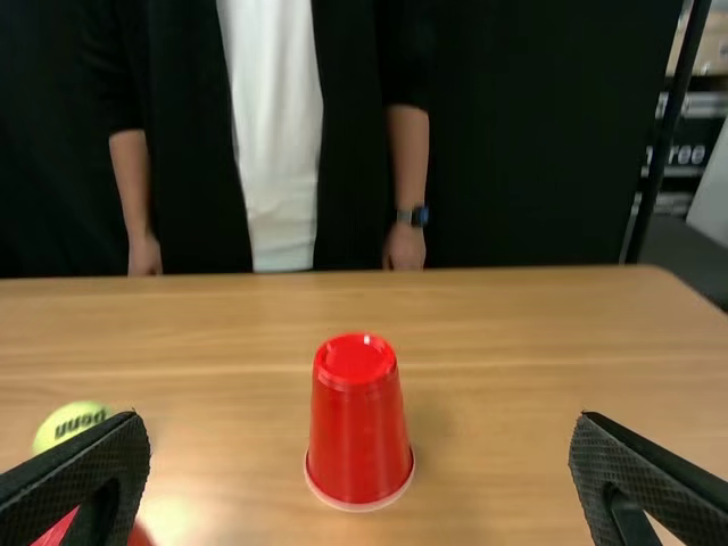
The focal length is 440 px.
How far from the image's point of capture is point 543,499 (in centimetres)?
34.8

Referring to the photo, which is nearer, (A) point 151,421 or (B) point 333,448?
(B) point 333,448

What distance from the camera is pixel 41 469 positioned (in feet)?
0.220

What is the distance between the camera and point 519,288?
2.098 ft

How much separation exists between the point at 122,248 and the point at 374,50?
0.560 meters

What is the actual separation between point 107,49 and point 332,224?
1.408 ft

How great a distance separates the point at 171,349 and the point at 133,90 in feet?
1.442

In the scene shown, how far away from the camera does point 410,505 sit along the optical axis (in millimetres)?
348

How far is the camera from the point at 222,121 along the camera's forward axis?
63.6 cm

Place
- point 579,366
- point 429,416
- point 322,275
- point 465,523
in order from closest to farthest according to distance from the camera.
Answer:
point 465,523 < point 429,416 < point 579,366 < point 322,275

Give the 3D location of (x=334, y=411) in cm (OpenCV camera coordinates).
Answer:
(-1.6, 9.9, 31.9)

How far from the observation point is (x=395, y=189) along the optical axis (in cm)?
73.2

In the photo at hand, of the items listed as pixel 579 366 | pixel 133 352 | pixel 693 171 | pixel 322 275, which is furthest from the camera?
pixel 693 171

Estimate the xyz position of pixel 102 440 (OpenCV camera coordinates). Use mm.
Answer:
(-46, 30, 80)

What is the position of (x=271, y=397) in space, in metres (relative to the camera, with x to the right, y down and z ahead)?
(-0.089, 0.128, 0.461)

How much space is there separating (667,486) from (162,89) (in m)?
0.704

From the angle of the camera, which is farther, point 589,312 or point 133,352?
point 589,312

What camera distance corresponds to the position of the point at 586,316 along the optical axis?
0.572 metres

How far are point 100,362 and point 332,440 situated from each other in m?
0.346

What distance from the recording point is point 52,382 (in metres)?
0.492

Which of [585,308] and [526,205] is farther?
[526,205]

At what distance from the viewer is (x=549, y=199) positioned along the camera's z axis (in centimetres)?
96.9

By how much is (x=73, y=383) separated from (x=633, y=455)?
1.836 feet
